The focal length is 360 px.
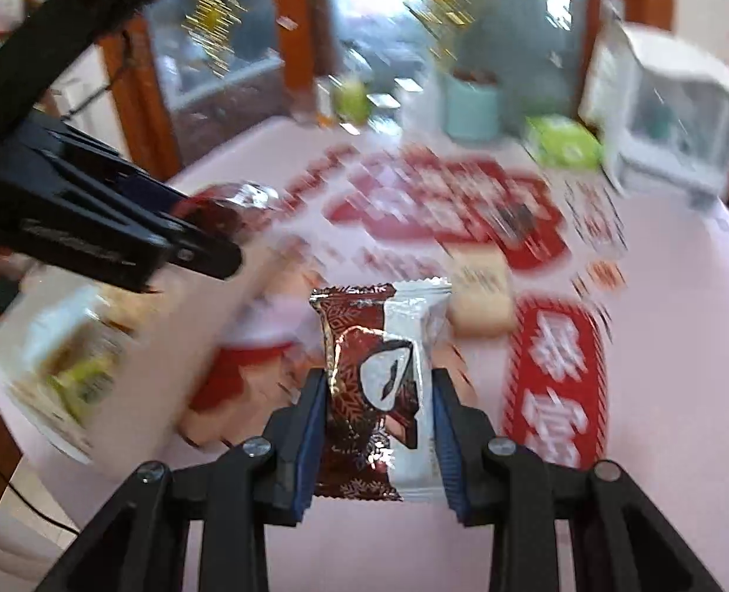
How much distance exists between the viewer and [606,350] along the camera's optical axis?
290mm

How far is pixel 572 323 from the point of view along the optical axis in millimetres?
317

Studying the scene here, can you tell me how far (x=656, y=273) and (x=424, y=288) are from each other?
1.390 ft

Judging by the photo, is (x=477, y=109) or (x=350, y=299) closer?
(x=350, y=299)

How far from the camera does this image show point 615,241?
0.405m

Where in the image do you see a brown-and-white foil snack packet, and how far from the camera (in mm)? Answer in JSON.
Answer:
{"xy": [376, 391], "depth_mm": 115}

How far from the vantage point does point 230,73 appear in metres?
0.898

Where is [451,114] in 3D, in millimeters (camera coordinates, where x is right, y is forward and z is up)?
(166, 619, 350)

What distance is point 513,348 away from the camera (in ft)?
1.000

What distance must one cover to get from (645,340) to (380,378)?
13.22 inches

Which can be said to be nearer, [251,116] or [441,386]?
[441,386]

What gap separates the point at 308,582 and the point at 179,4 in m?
1.292

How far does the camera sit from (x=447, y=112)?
0.628 m

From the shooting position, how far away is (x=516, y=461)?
2.73 inches

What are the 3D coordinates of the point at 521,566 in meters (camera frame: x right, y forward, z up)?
(0.026, 0.043, -0.046)

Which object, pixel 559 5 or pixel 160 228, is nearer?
pixel 160 228

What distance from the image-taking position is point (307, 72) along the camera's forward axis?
73.3cm

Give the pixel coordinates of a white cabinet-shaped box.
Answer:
(670, 115)

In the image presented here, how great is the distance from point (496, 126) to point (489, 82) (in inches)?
3.54
